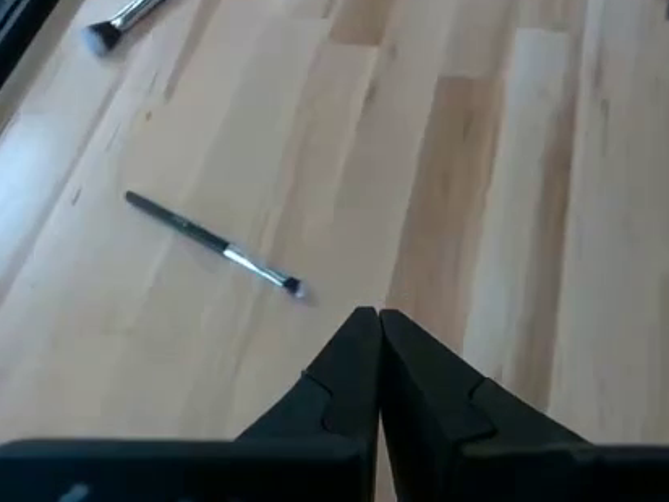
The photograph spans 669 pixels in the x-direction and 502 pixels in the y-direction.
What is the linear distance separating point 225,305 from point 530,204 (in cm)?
18.0

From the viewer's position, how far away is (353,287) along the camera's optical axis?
0.286 meters

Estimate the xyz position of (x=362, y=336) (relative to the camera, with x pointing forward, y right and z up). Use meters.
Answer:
(0.090, 0.005, -0.015)

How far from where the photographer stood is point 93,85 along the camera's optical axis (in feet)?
1.246

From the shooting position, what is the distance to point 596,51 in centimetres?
33.6

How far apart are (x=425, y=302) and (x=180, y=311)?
0.135 metres

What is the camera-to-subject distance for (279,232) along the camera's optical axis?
30.7cm

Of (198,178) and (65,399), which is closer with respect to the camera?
(65,399)

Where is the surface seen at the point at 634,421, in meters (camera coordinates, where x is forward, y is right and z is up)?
(0.240, 0.138, -0.079)

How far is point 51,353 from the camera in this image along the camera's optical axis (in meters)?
0.292

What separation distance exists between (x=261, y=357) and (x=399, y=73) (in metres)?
0.205

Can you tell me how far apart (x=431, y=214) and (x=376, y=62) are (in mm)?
124

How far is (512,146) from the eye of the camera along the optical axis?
0.313m

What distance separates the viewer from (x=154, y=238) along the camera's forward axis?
1.036 feet

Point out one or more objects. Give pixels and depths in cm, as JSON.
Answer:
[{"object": "brush", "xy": [213, 245], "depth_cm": 30.5}]

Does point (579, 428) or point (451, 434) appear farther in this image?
point (579, 428)

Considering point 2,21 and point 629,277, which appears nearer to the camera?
point 629,277

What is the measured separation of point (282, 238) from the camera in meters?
0.305
